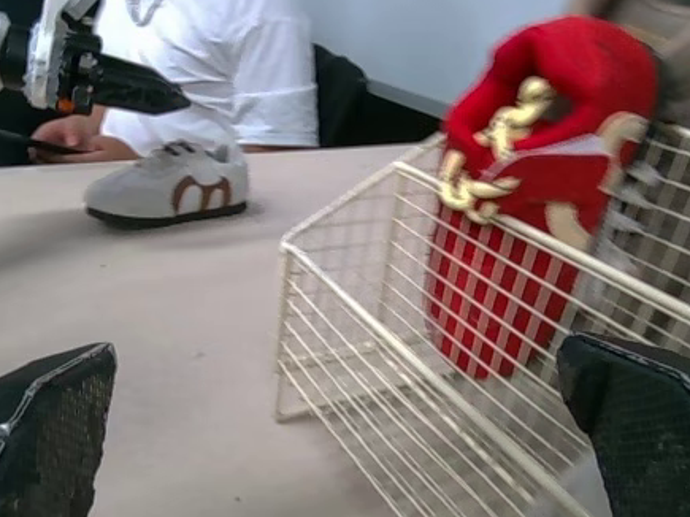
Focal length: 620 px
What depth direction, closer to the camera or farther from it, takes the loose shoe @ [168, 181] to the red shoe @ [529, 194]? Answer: closer
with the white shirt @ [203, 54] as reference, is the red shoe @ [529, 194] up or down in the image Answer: down
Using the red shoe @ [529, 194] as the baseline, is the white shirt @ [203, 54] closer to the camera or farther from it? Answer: farther
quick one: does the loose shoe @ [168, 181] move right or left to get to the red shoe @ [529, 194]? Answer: right
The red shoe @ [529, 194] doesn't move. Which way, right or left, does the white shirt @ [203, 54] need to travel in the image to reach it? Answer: right
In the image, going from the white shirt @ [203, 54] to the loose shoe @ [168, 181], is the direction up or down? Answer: down
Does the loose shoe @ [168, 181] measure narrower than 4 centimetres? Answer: No
